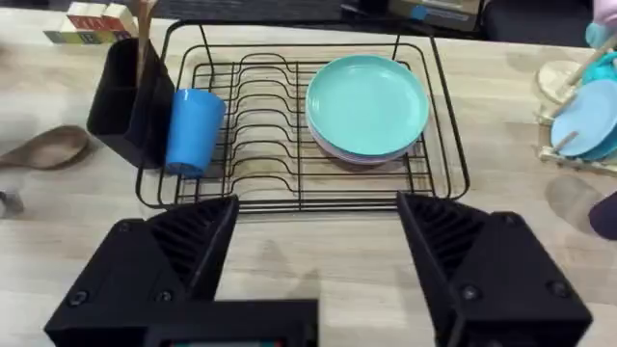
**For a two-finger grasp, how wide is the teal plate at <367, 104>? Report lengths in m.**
0.175m

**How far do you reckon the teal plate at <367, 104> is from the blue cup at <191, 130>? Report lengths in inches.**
9.9in

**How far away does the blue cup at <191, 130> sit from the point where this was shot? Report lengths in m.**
0.463m

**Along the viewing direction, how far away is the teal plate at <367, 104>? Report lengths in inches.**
20.6in

